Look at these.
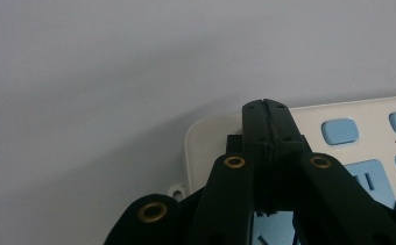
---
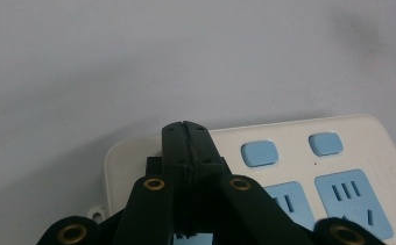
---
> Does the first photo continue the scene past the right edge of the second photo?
No.
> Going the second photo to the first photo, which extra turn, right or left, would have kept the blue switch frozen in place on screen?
Right.
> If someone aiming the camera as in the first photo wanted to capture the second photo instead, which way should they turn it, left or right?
Right.
